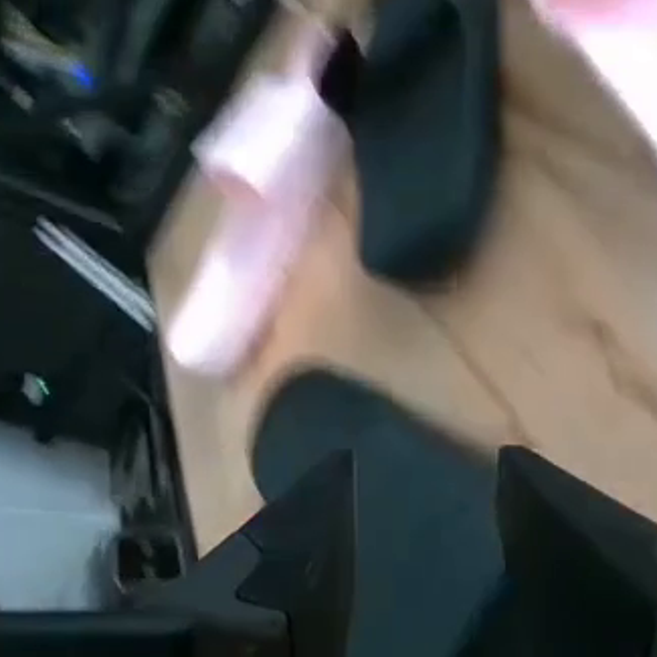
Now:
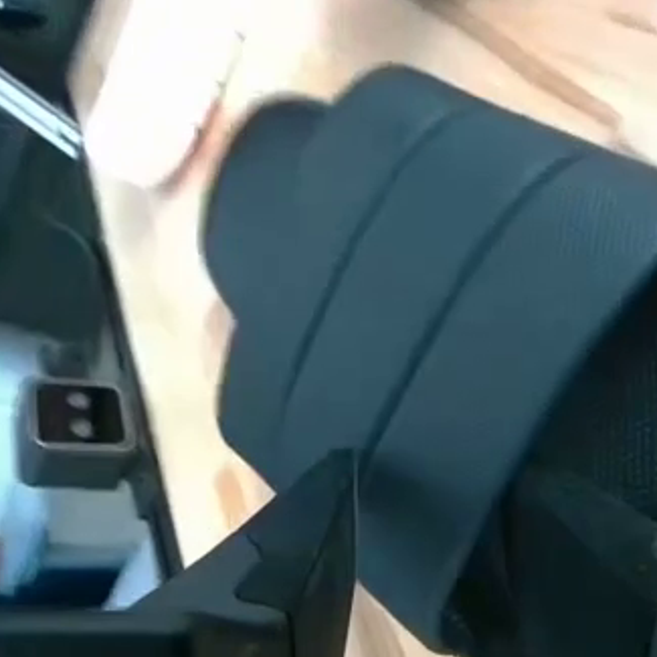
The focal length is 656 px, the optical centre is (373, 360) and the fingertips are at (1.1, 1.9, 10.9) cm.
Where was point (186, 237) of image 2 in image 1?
[240, 424]
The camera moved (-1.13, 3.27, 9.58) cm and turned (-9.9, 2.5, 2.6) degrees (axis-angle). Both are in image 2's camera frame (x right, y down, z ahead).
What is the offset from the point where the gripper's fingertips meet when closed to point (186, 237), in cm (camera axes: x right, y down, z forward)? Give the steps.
Same point in image 1: (240, 424)
Lens distortion: small
With the camera's turn undone = (240, 424) rotated by (9.9, -2.5, -2.6) degrees = (211, 317)
Shift in y = 317 - 237 = 80 px
Pixels from centre = 317 - 360 = -43 px
Depth = (focal length * move down - pixels from centre * move ahead) / shift = (656 * 3.27 - (-43) * 9.58) / 80 = (2145.12 - (-411.94)) / 80 = 2557.06 / 80 = 32.0 cm
Right of the camera = (x - centre x) * depth / focal length = (186 - 373) * 32.0 / 656 = -9.1 cm
Down from the camera = (y - centre y) * depth / focal length = (237 - 360) * 32.0 / 656 = -6.0 cm
From the fingertips = (right, down, depth) - fingertips = (-9.1, -6.0, 32.0) - (1.1, 1.9, 10.9) = (-10.2, -7.9, 21.1) cm
If I closed now, would that point be between the fingertips? no
